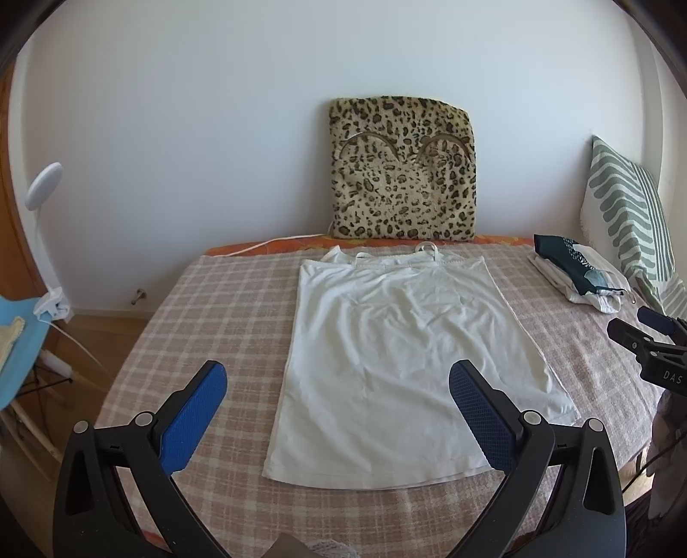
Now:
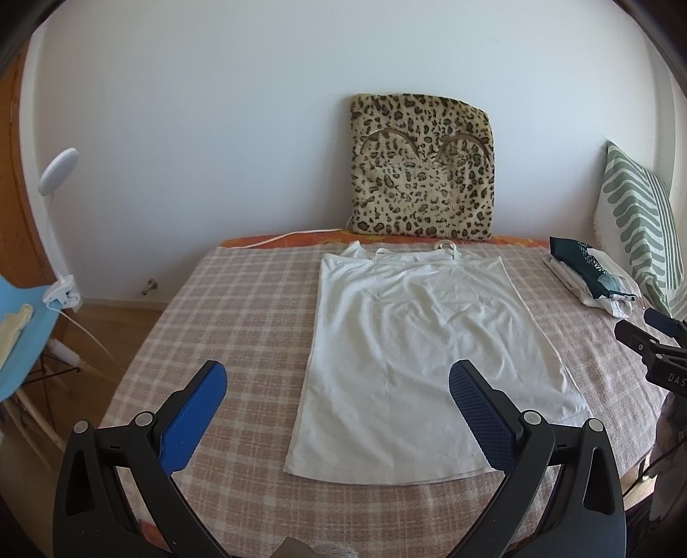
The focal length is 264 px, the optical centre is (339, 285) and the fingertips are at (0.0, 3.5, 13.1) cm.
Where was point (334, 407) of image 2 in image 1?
[311, 413]
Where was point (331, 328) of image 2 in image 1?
[309, 334]
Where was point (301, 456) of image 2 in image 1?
[279, 461]
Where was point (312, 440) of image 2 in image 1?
[289, 445]
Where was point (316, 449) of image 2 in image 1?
[294, 454]
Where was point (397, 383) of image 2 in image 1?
[375, 388]
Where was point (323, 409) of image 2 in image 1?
[301, 415]
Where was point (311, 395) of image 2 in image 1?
[289, 401]
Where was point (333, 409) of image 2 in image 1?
[310, 415]
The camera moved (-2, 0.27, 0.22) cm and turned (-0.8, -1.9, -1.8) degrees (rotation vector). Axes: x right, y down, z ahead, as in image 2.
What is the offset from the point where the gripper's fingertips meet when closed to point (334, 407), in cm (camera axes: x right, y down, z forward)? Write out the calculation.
Same point in image 1: (311, 413)
Lens distortion: too large to triangulate
Depth by eye ~ 25.6 cm
Right of the camera ~ -0.5 cm
Down from the camera ~ 12.8 cm
From the fingertips = (right, down, depth) - fingertips = (-0.5, 12.8, 25.6) - (0.0, 3.5, 13.1) = (-0.5, 9.3, 12.5) cm
Would closing now pinch that exact spot? no
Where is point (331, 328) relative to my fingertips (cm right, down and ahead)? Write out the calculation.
Same point in image 1: (309, 334)
Lens distortion: small
Without the rotation = (309, 334) rotated by (0.8, 1.9, 1.8) degrees = (316, 329)
Parallax in x = 316 - 331 = -15 px
Pixels from centre = 316 - 339 = -23 px
Depth = (focal length * move right - pixels from centre * move ahead) / parallax = (264 * (-2) - (-23) * 0.22) / (-15) = (-528 - (-5.06)) / (-15) = -522.94 / (-15) = 34.9 cm
Right of the camera = (x - centre x) * depth / focal length = (331 - 339) * 34.9 / 264 = -1.1 cm
Down from the camera = (y - centre y) * depth / focal length = (328 - 285) * 34.9 / 264 = 5.7 cm
From the fingertips = (right, down, depth) - fingertips = (-1.1, 5.7, 34.9) - (0.0, 3.5, 13.1) = (-1.1, 2.2, 21.8) cm
Would closing now pinch that exact spot? no
